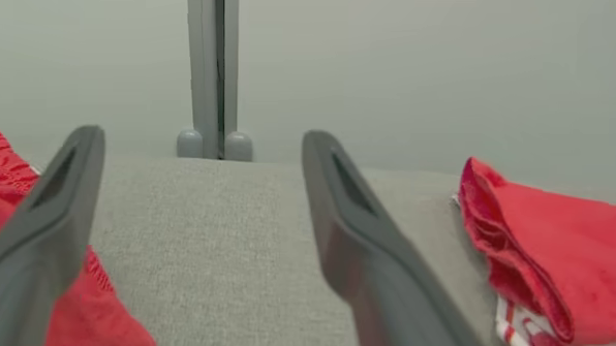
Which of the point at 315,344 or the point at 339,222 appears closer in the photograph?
the point at 339,222

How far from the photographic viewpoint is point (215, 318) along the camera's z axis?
0.877 feet

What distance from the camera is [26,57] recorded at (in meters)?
0.641

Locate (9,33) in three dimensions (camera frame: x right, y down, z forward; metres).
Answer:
(-0.407, -0.190, 0.622)

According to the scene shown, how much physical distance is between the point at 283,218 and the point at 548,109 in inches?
18.45

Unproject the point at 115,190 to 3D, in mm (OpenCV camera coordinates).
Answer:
(-143, 14, 363)

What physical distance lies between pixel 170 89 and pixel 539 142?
485mm

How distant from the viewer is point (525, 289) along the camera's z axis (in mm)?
286

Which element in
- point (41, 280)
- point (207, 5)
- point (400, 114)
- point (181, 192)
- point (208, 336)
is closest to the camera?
point (41, 280)

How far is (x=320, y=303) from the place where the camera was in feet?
0.940

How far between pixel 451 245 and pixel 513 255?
0.196 ft

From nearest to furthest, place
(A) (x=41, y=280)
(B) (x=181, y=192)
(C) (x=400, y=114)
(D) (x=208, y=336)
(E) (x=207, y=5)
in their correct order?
(A) (x=41, y=280)
(D) (x=208, y=336)
(B) (x=181, y=192)
(E) (x=207, y=5)
(C) (x=400, y=114)

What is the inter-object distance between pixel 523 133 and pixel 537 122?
22 millimetres

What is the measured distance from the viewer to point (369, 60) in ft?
2.134

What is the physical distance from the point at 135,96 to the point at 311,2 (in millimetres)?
272

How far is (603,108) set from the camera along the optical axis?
0.684 m

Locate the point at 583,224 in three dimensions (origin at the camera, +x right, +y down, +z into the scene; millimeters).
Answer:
(158, 28, 333)

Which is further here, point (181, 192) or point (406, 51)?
point (406, 51)

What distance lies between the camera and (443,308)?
76 mm

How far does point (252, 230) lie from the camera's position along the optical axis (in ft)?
1.100

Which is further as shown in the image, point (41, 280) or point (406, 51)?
point (406, 51)

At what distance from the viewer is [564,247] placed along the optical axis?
292 mm

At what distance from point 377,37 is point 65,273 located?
59.8 cm
